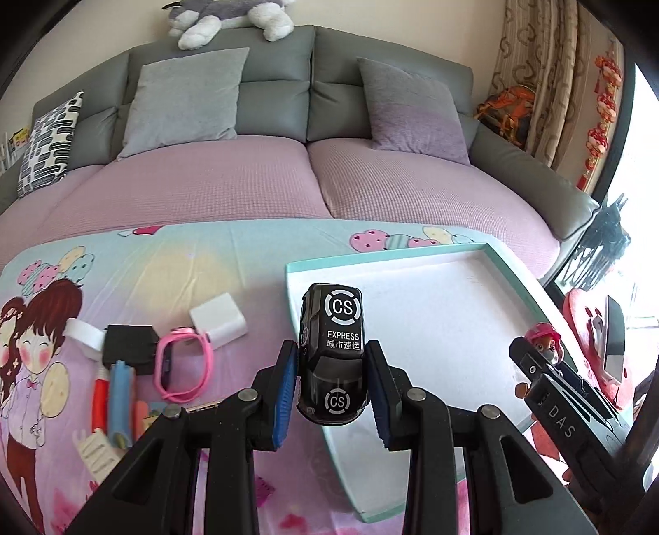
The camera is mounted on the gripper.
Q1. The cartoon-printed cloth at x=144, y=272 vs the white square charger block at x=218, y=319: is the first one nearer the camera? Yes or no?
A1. No.

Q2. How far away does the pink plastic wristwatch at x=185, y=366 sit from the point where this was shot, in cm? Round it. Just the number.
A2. 19

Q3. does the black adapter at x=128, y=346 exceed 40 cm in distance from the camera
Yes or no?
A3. No.

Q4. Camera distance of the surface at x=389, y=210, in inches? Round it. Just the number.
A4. 18

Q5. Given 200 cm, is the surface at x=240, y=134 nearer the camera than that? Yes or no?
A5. Yes.

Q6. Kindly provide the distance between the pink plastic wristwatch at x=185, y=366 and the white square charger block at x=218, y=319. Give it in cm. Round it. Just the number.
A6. 5

